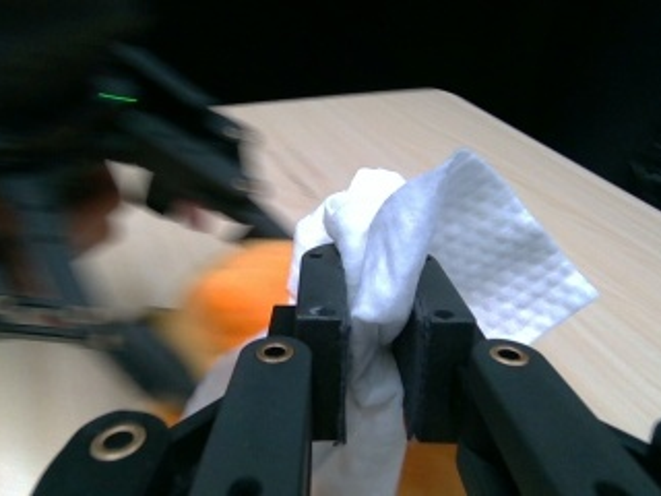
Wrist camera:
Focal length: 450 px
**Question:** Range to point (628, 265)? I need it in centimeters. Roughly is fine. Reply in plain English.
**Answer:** Measured from the camera, point (628, 265) is 38 cm away.

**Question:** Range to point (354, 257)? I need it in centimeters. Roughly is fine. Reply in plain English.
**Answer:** Measured from the camera, point (354, 257) is 9 cm away.

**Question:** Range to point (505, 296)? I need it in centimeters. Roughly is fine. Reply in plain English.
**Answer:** Measured from the camera, point (505, 296) is 11 cm away.

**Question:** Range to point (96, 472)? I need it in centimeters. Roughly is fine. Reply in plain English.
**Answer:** Measured from the camera, point (96, 472) is 5 cm away.

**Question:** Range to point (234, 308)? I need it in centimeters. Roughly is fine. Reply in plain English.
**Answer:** Measured from the camera, point (234, 308) is 12 cm away.

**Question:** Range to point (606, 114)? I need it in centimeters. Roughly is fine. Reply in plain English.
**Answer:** Measured from the camera, point (606, 114) is 145 cm away.

